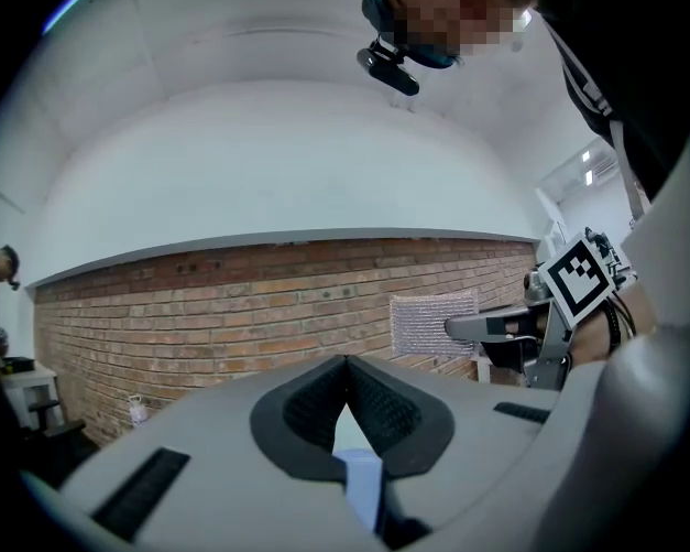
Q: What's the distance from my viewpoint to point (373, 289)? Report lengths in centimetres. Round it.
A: I'd say 76 centimeters.
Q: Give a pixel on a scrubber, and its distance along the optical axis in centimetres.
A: (431, 323), 20 centimeters
